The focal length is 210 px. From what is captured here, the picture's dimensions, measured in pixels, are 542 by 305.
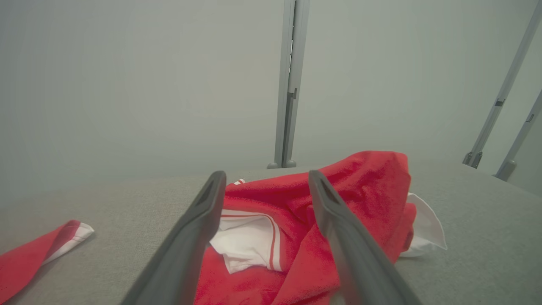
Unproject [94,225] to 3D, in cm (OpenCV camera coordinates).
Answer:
(-23.6, 8.7, 27.0)

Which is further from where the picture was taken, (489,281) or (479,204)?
(479,204)

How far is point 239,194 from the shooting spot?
0.768 feet

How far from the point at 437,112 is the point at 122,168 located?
3.850ft

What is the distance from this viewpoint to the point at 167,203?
0.322 meters

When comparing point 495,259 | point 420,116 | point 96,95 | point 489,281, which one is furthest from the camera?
point 420,116

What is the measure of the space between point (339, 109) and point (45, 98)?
84.8 centimetres

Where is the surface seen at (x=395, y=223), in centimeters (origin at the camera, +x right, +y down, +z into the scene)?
(10.3, 5.2, 17.0)

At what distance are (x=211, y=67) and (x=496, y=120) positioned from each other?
125.4 cm

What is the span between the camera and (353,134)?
78.5cm

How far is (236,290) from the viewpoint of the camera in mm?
174

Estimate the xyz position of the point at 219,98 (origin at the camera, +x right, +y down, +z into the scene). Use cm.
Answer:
(-14.9, -18.4, 61.1)

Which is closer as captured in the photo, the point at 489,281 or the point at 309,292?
the point at 309,292

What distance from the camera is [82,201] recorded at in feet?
1.051

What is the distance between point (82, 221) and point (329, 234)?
1.146 ft

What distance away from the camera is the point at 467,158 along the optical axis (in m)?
0.997

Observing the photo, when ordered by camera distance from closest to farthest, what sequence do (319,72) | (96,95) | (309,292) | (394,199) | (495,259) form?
(309,292) → (394,199) → (495,259) → (96,95) → (319,72)

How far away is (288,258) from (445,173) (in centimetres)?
48.8

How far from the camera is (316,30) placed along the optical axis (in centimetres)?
60.2

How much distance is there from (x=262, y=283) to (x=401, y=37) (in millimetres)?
827

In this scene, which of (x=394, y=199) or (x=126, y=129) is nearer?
(x=394, y=199)

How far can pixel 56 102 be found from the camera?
1.676 ft

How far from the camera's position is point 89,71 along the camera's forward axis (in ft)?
1.653
